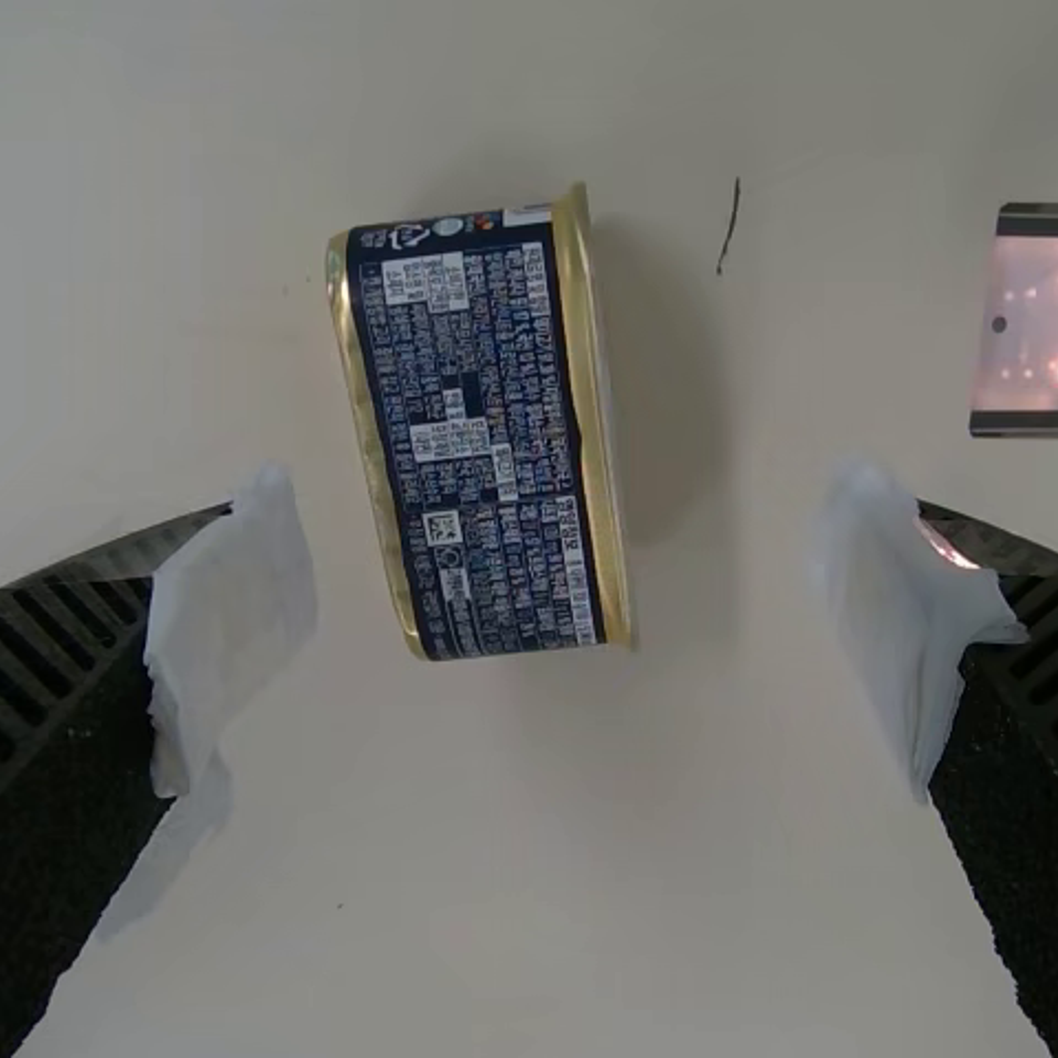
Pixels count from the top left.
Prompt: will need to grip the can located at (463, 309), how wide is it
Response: 5.0 centimetres

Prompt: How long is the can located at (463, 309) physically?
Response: 9.0 centimetres

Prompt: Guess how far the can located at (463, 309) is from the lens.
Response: 16.2 centimetres

